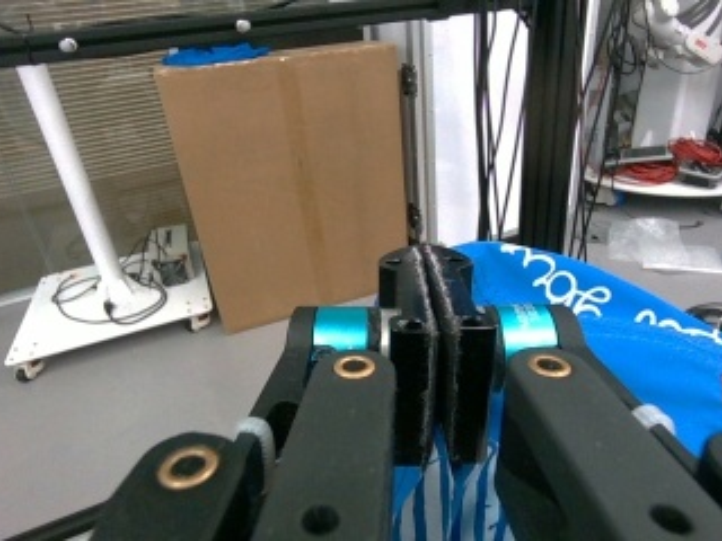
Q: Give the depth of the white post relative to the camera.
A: about 1.62 m
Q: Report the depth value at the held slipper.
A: I can't spot any held slipper.
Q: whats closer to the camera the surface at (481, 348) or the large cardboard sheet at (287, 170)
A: the surface at (481, 348)
